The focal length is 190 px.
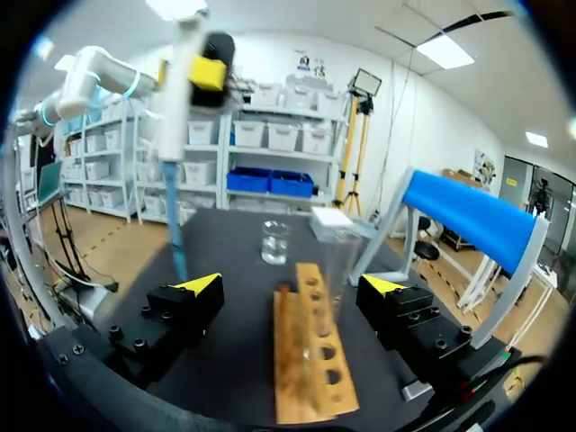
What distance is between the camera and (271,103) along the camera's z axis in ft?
5.208

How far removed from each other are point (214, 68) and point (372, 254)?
0.399 meters

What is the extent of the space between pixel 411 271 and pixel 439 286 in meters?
1.700

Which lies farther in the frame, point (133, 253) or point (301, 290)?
point (133, 253)

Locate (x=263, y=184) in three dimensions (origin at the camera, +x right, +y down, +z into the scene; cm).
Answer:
(-27.2, -24.8, 177.4)

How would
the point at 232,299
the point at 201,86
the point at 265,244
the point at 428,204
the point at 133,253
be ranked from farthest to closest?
the point at 133,253, the point at 265,244, the point at 232,299, the point at 428,204, the point at 201,86

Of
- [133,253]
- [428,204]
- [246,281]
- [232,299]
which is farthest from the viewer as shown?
[133,253]

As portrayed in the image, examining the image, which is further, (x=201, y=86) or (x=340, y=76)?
(x=340, y=76)

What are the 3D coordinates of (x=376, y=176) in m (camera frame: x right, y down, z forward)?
(1.171, -0.463, 2.422)

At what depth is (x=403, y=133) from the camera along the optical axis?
2.261m

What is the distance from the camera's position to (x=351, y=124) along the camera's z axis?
1579 millimetres

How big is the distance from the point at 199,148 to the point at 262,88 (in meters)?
0.845

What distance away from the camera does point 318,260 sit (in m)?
0.470

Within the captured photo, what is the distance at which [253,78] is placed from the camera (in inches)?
74.65

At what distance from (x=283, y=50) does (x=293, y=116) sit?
987 millimetres

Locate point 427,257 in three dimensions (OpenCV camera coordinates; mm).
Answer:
(1184, 417, 1320)

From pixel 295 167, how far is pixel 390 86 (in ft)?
6.061

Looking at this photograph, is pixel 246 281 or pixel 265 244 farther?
pixel 265 244

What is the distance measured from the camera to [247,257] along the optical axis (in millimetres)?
445

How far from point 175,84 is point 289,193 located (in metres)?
1.718

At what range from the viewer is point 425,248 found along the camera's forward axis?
143.3cm

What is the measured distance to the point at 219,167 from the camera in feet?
5.729

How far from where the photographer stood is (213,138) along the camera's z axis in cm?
175.0
